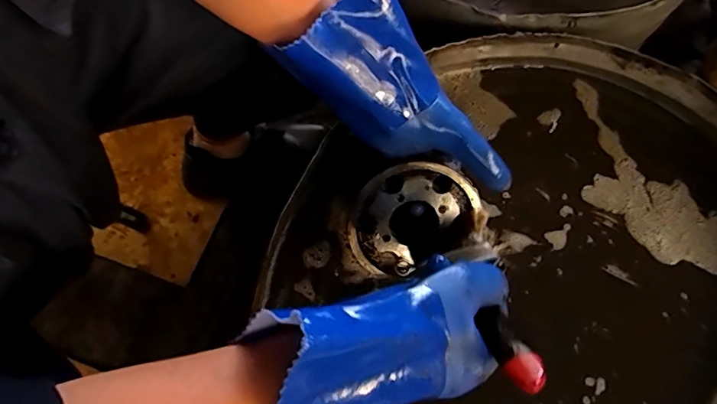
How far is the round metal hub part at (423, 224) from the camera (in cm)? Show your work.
Edge pixels: (352, 254), (470, 181)
Actual span ≈ 13.4 cm
Span in the image = √((470 - 352)² + (254 - 181)²) = 139 px
Focal length ≈ 470 px
Depth = focal length × actual span / span in the image = 470 × 13.4 / 139 = 45.3 cm
